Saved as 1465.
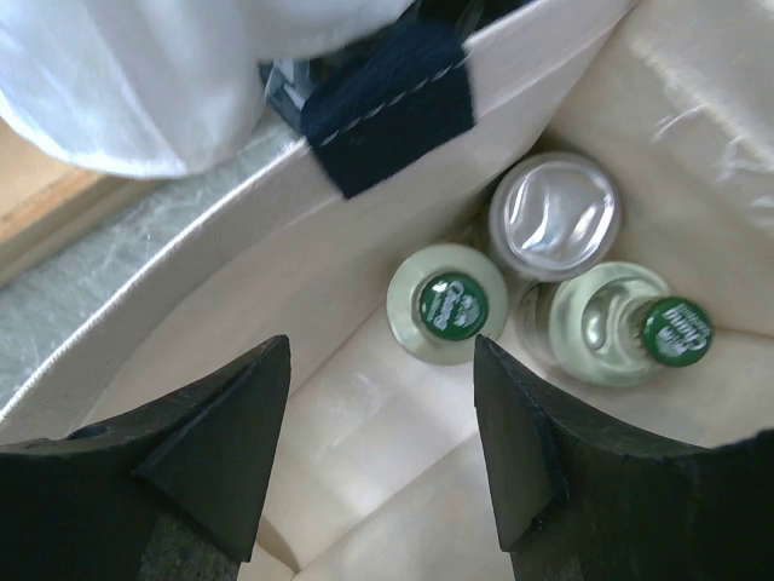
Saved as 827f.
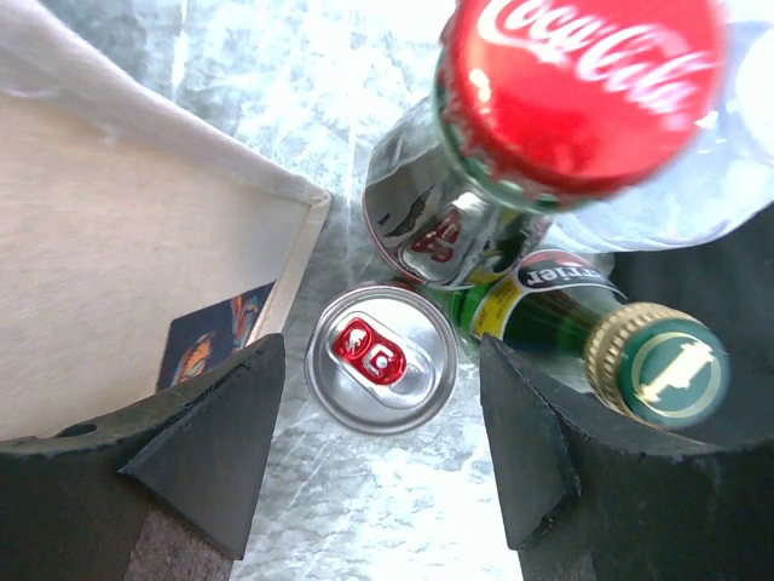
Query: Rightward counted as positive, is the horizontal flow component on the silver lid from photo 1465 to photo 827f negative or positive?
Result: negative
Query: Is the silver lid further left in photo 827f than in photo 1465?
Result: yes
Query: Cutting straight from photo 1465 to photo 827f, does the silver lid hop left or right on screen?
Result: left
